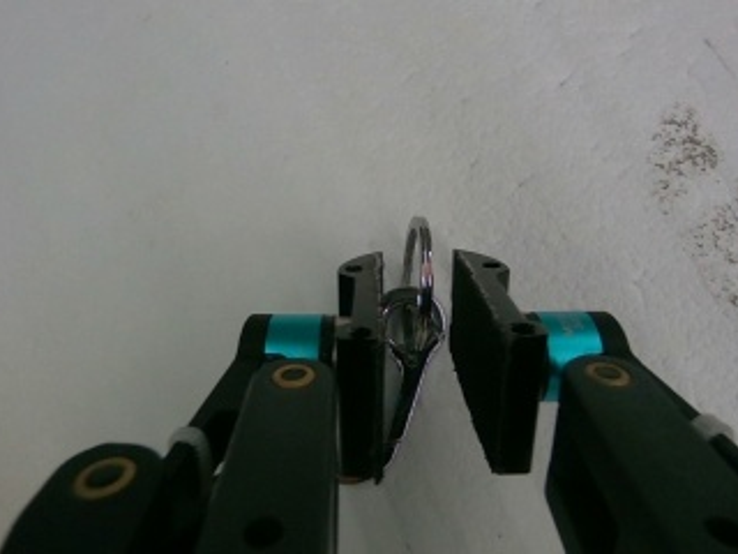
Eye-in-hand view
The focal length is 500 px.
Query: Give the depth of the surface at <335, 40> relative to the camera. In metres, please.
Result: 0.148 m.
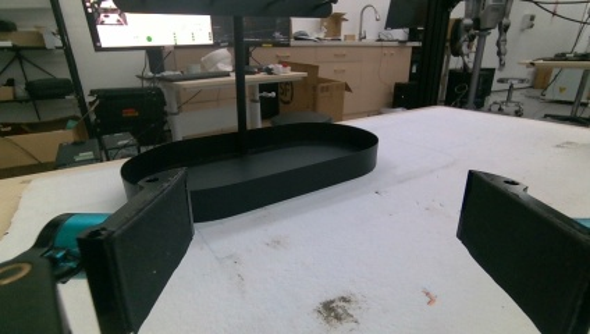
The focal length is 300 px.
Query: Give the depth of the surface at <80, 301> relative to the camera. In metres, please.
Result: 0.179 m.
